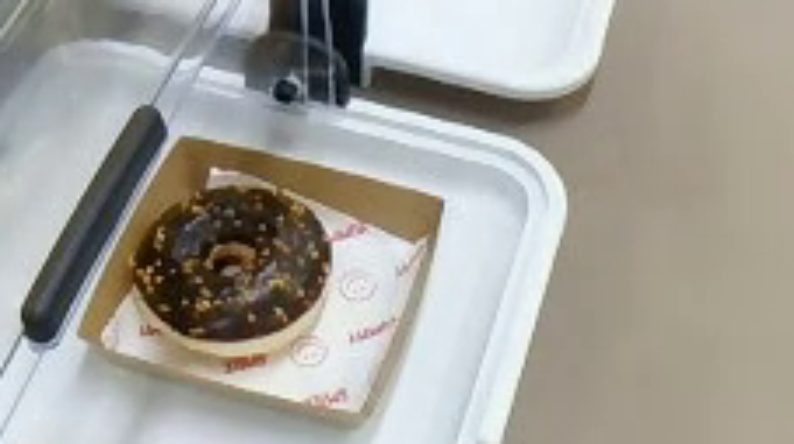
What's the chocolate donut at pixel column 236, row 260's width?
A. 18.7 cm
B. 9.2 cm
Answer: B. 9.2 cm
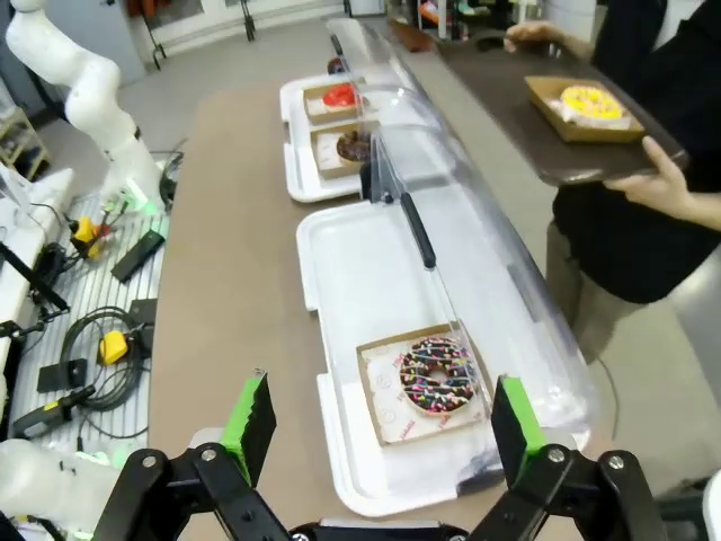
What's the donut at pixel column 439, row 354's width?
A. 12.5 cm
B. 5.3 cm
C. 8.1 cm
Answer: C. 8.1 cm
